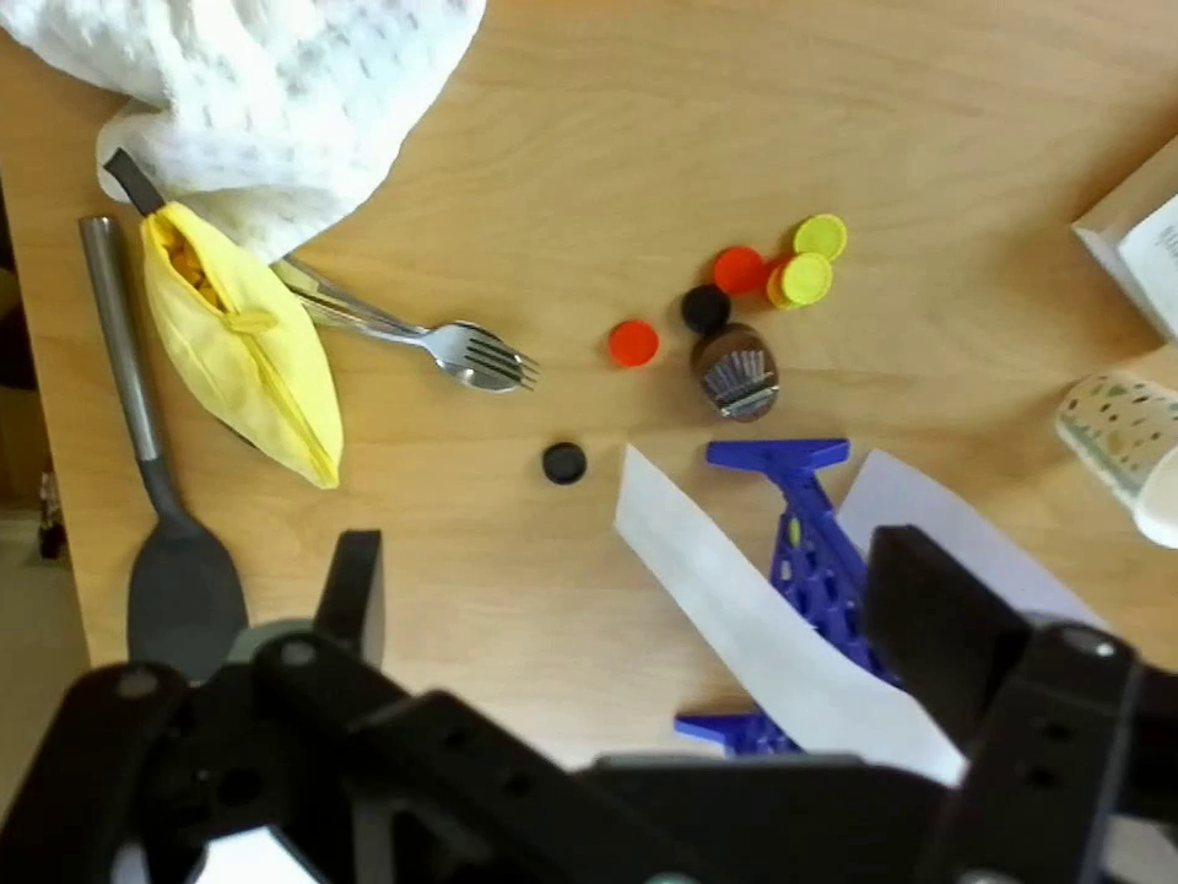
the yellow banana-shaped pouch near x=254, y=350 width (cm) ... 9.1
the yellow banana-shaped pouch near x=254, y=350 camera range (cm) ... 55.1
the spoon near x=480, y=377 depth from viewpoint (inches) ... 23.8
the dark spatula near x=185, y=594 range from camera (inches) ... 26.8
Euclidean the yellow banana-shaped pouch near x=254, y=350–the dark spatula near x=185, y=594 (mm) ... 229
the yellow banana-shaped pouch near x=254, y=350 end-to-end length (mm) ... 207
